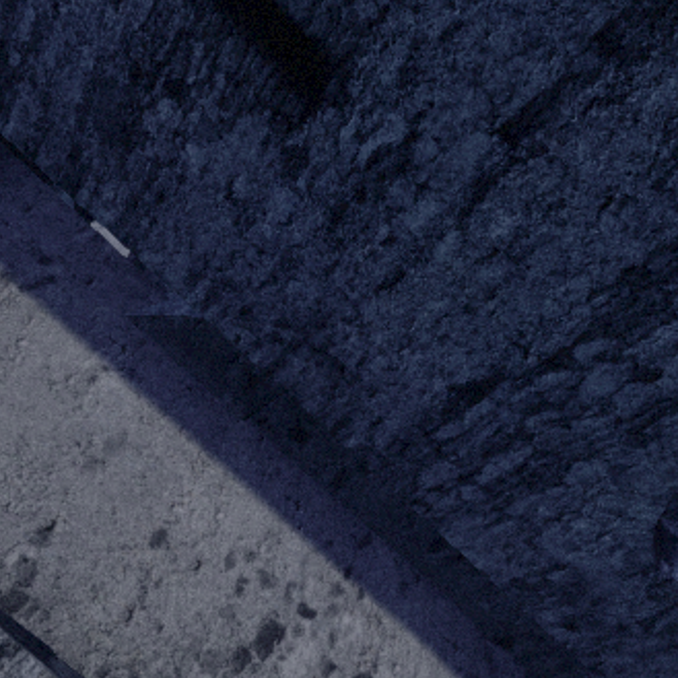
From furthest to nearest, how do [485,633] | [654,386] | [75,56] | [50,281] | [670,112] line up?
[485,633], [50,281], [75,56], [654,386], [670,112]

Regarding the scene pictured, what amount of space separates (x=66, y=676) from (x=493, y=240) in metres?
2.96

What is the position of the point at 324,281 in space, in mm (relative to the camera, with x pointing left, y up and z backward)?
(90, 321, -3971)

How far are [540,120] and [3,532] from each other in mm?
3582

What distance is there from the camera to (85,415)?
4.41 meters

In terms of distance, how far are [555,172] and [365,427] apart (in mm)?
2018

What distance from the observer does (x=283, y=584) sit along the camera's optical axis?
4.59 m

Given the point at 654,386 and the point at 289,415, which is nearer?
the point at 654,386

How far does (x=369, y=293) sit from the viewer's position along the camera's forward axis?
154 inches

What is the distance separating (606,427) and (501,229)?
1.31 metres

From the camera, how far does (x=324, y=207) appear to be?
12.3 feet

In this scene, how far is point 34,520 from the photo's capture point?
3.81 metres

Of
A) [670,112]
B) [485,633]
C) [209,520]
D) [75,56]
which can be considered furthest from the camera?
[485,633]

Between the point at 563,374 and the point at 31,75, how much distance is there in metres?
3.53

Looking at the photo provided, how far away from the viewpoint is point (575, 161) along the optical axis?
316cm

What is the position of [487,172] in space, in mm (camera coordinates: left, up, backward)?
(-719, 792, -3325)

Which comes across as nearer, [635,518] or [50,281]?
[635,518]

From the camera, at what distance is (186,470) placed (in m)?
4.64

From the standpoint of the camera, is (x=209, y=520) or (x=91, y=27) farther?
(x=209, y=520)

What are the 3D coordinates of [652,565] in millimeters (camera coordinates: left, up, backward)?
(-1994, -1461, -4121)

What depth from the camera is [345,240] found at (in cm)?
379

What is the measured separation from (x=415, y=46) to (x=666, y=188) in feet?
4.29

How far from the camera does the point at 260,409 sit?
5.19 m
